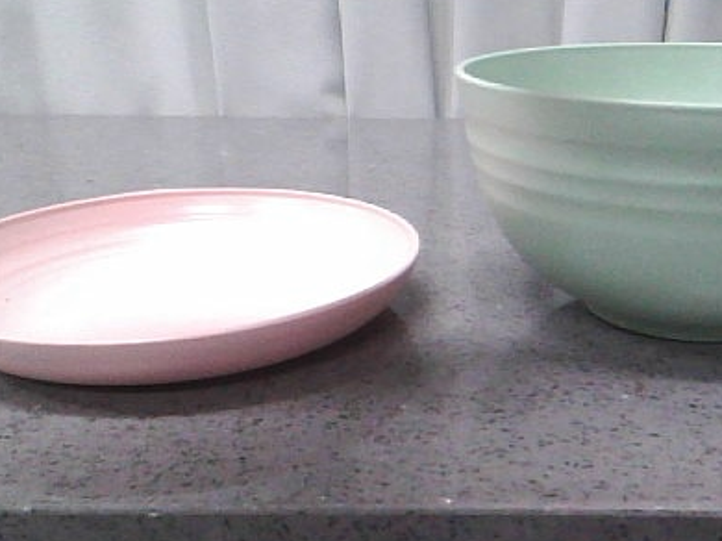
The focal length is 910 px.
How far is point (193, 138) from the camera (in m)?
0.849
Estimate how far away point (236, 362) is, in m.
0.298
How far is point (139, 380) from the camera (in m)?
0.293
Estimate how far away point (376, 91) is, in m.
0.825
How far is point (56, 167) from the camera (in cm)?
86.7
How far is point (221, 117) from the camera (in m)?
0.841
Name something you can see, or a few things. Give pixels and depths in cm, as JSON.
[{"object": "pink plate", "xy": [41, 295], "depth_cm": 39.4}, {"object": "green ribbed bowl", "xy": [680, 191], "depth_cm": 28.1}]
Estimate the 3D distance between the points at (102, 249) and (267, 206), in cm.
8.1
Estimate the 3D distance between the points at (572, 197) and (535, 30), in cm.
57.7
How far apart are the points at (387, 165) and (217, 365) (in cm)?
58.5
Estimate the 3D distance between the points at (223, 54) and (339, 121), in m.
0.117
